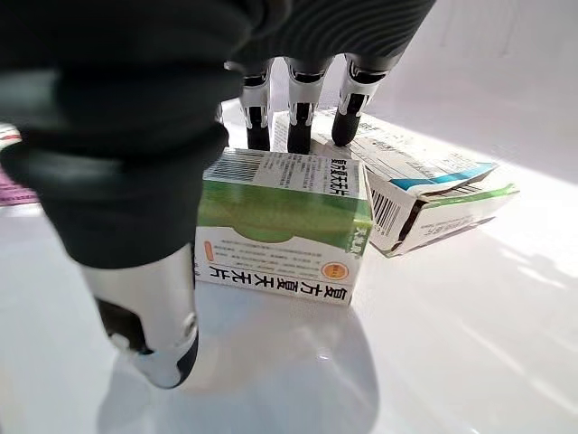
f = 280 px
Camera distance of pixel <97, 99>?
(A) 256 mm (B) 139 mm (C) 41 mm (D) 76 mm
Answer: C
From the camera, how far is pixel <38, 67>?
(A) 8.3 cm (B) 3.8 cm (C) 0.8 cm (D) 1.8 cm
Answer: B
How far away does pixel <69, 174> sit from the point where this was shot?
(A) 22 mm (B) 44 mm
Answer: B
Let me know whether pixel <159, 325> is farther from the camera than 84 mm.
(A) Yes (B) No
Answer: B
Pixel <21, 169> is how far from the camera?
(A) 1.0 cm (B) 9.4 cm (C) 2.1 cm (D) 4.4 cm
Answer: D
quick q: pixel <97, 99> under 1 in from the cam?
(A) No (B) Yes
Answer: A
